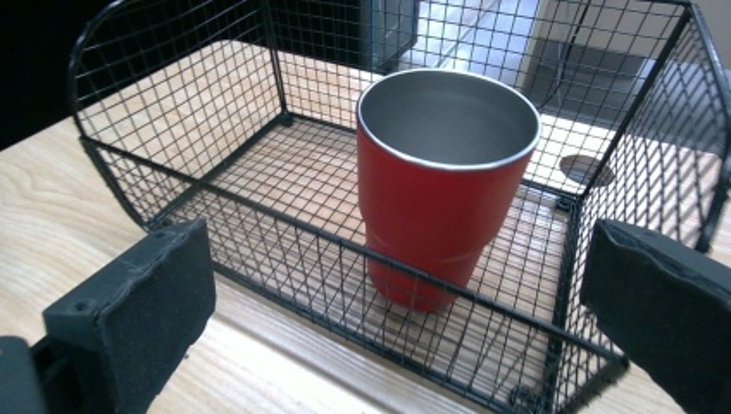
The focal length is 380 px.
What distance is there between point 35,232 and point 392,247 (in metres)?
0.326

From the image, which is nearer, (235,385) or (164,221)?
(235,385)

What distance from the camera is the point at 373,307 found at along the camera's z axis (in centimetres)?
26.2

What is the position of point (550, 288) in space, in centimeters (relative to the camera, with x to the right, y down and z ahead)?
(13.3, 5.9, 26.8)

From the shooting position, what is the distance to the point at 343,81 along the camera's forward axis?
1.633 ft

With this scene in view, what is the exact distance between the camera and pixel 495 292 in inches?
10.52

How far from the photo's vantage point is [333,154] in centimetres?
38.7

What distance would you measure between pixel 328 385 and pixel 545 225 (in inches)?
8.45

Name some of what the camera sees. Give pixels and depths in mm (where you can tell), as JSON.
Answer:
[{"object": "black wire basket", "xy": [176, 144]}, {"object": "red metal cup", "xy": [442, 185], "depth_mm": 151}]

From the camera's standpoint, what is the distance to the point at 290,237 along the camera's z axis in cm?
31.2

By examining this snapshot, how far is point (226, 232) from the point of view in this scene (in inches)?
12.36

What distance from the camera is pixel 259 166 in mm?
378

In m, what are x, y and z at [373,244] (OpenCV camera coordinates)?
(0.005, 0.021, 0.210)

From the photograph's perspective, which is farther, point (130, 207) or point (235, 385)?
point (130, 207)

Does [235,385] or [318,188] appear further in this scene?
[318,188]

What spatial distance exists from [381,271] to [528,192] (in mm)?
189

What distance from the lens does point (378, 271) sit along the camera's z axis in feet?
0.754

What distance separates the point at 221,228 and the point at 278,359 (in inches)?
5.13
